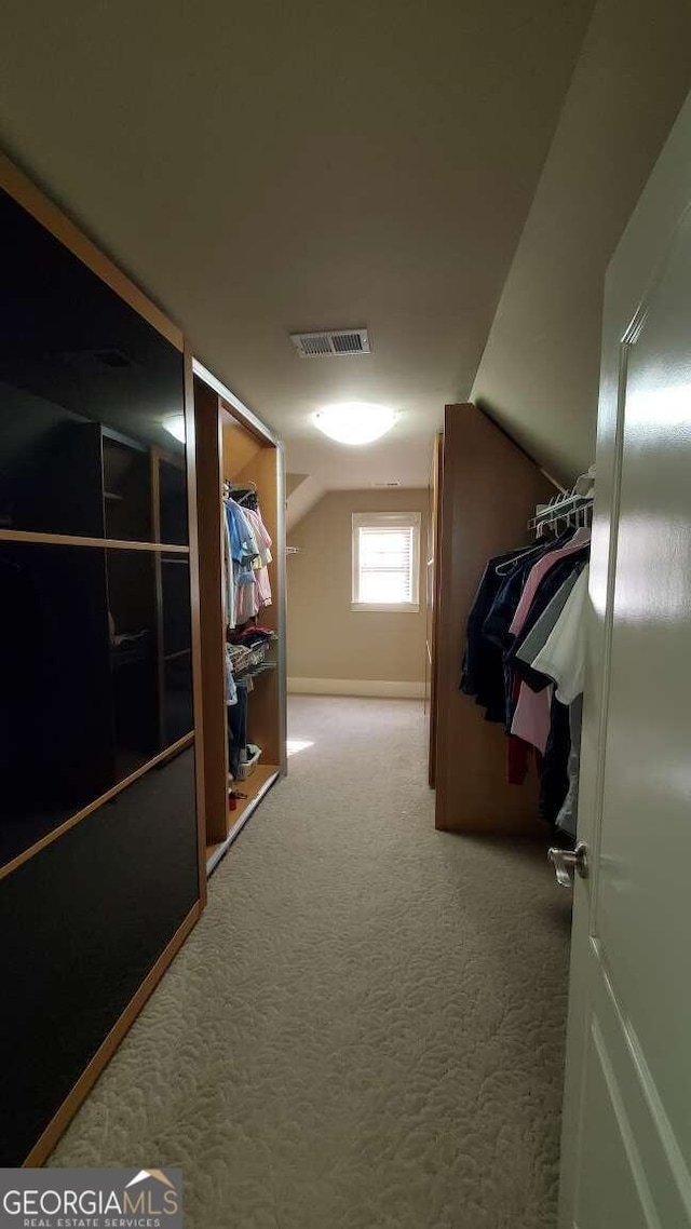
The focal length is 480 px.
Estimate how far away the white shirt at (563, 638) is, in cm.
125.4
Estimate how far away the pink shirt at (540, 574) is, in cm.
168.5
